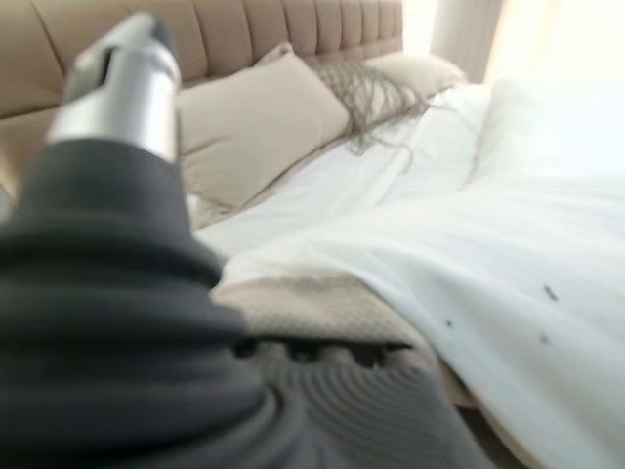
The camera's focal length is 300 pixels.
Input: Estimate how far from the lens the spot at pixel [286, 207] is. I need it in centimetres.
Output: 68.3 cm or so.
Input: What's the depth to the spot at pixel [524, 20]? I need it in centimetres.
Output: I'd estimate 244.1 cm.
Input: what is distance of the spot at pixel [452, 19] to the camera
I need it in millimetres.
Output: Roughly 2563 mm.
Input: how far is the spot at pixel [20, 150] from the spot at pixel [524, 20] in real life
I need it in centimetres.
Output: It comes to 324.0 cm.
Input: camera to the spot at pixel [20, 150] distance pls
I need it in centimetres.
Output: About 65.7 cm from the camera.
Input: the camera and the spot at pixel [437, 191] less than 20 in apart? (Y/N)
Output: N
